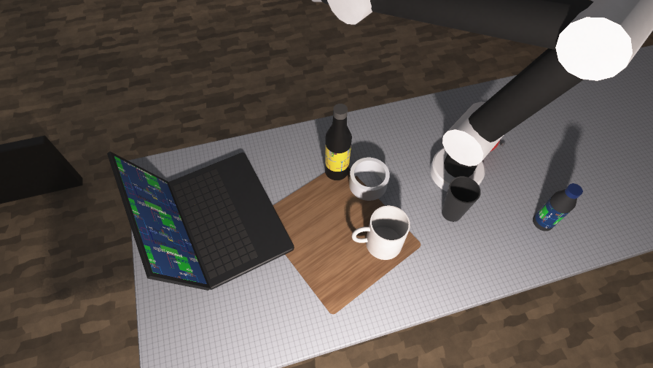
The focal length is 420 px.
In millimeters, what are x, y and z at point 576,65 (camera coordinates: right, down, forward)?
(374, -177, 633)

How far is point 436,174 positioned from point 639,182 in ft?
1.723

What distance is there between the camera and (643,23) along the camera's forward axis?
0.581 meters

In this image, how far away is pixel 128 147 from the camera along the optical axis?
226.9cm

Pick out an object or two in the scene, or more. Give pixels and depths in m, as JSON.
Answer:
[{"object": "laptop", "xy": [201, 222], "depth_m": 0.980}, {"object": "mug", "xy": [387, 228], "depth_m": 0.988}, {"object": "cup", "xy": [462, 193], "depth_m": 0.984}, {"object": "bottle", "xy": [557, 207], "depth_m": 0.917}]

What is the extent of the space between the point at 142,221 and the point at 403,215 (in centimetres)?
52.9

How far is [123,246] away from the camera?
77.55 inches

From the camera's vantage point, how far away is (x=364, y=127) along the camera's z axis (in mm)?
1154

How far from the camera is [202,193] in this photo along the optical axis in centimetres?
102.1

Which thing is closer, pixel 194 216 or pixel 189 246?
pixel 189 246

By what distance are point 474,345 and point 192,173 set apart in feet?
4.512

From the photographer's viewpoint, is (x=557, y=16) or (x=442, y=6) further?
(x=442, y=6)

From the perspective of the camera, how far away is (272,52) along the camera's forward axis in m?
2.673

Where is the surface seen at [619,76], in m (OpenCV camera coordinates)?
(0.881, -0.323, 1.271)

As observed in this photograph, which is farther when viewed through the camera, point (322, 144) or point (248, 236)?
point (322, 144)

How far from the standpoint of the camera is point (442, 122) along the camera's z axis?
3.829 feet

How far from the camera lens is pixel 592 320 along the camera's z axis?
1821mm

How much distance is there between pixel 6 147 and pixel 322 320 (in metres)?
1.720
